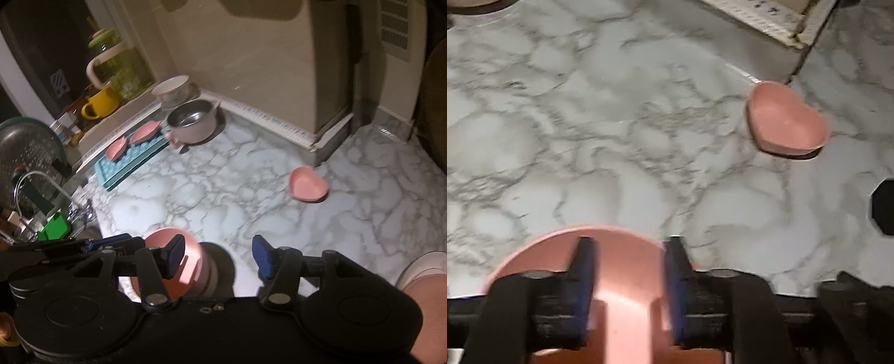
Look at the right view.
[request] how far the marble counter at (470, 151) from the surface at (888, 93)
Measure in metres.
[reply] The distance is about 0.416 metres.
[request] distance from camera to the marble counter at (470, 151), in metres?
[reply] The marble counter at (470, 151) sits about 0.349 metres away.
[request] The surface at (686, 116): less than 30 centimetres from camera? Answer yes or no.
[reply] no
